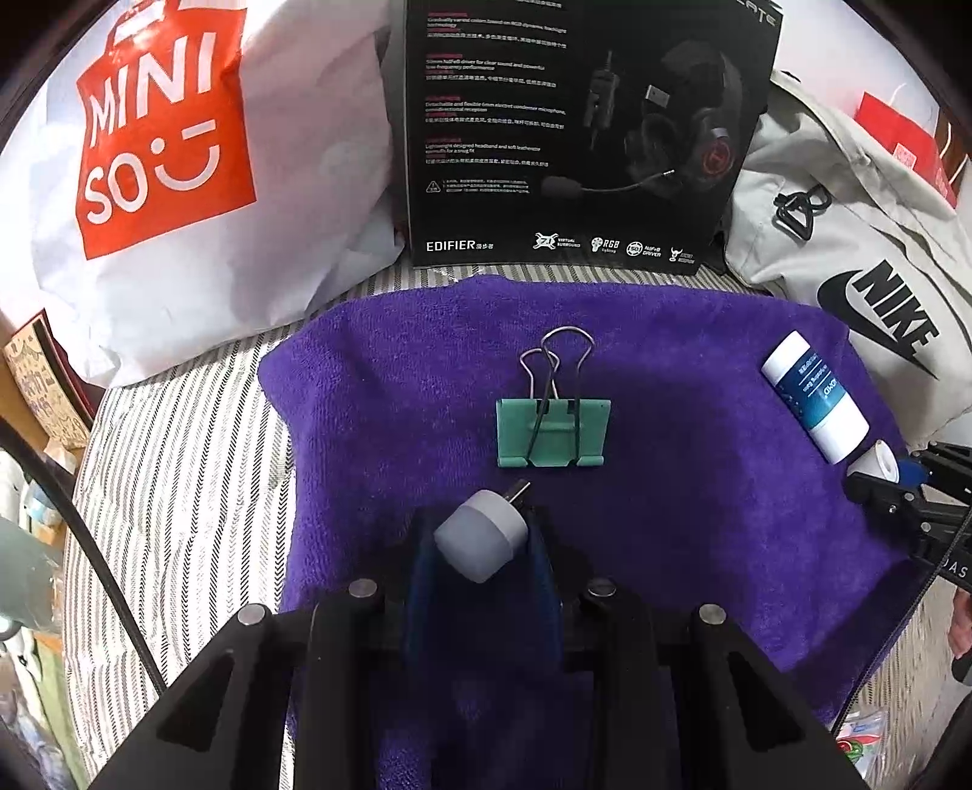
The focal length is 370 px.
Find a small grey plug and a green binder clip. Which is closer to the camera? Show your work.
Small grey plug: at (482, 536), depth ≈ 10.7 cm
Green binder clip: at (551, 430), depth ≈ 13.3 cm
Comparison: 10.7 < 13.3
Closer to the camera: small grey plug
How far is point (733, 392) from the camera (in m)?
0.167
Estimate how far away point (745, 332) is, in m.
0.174
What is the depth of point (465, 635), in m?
0.106
